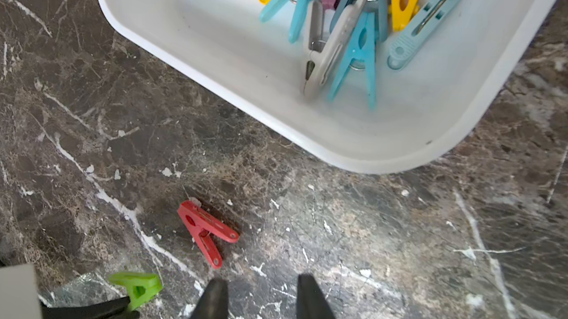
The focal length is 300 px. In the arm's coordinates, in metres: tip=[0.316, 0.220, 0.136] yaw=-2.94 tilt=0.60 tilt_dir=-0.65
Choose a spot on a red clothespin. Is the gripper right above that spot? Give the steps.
Red clothespin: at (200, 221)
Where the gripper would land: (336, 197)
Error right in the picture: about -0.105 m
Error up in the picture: about -0.028 m
Picture right, in the arm's axes = (cos(yaw), sin(yaw)) = (cos(-2.94), sin(-2.94)) = (-0.980, -0.200)
Picture up, in the arm's axes = (-sin(yaw), cos(yaw)) = (0.200, -0.980)
Move = error right * picture right + error up * picture up = -0.105 * (-0.980, -0.200) + (-0.028) * (0.200, -0.980) = (0.097, 0.048) m
New position = tip + move = (0.316, 0.220) + (0.097, 0.048) = (0.413, 0.268) m
Distance to move = sqrt(0.097^2 + 0.048^2) = 0.108 m
Lined up (within 0.02 m)? 0.108 >= 0.02, so no
